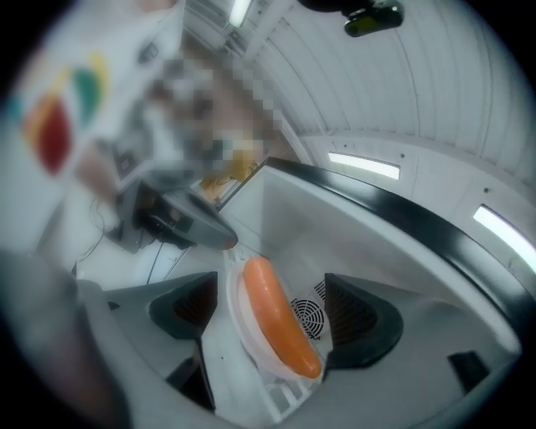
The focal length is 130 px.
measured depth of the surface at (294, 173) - 15.2 cm
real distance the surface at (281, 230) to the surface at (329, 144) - 260.0 cm
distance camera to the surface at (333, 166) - 271.4 cm
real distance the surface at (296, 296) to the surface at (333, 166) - 314.6 cm
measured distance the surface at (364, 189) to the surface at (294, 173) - 8.7 cm
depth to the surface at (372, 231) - 6.7 cm
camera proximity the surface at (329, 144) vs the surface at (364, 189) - The surface at (364, 189)
